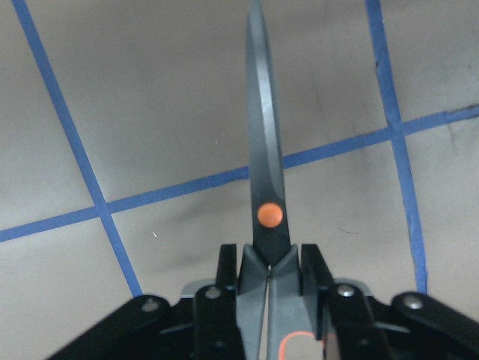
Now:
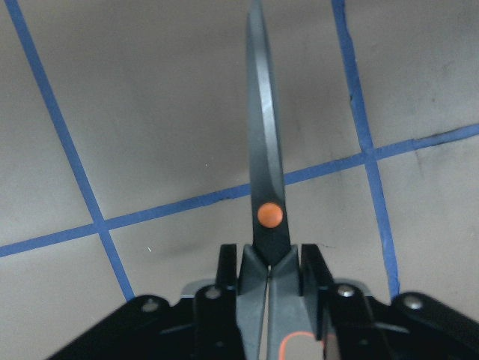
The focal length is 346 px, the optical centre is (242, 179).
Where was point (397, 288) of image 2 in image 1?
[425, 278]
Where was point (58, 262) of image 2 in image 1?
[57, 248]
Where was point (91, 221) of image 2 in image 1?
[92, 204]
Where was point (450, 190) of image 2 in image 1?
out of view
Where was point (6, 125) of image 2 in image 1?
[0, 100]
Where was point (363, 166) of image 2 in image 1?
[389, 142]
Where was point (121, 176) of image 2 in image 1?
[124, 155]
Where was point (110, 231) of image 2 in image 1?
[112, 215]
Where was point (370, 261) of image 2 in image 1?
[395, 248]
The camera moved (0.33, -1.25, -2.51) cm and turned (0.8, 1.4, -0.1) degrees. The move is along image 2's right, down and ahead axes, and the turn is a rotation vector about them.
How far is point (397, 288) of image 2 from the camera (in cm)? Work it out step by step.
In image 1: (425, 278)
Lens distortion: small
With the camera's turn undone = (425, 278) rotated by (-0.8, -1.4, 0.1) degrees = (415, 282)
Parallax in x = 415 - 397 = 18 px
Pixels from centre = 415 - 242 = 173 px
Depth = (focal length × move right - pixels from centre × move ahead) / parallax = (346 × 0.33 - 173 × (-2.51)) / 18 = (114.18 - (-434.23)) / 18 = 548.41 / 18 = 30.5 cm
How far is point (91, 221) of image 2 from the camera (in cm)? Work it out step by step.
In image 1: (92, 204)
Lens distortion: small
With the camera's turn undone = (92, 204) rotated by (-0.8, -1.4, 0.1) degrees = (82, 209)
Parallax in y = 209 - 221 = -12 px
Pixels from centre = 209 - 179 = 30 px
Depth = (focal length × move down - pixels from centre × move ahead) / parallax = (346 × (-1.25) - 30 × (-2.51)) / (-12) = (-432.5 - (-75.3)) / (-12) = -357.2 / (-12) = 29.8 cm
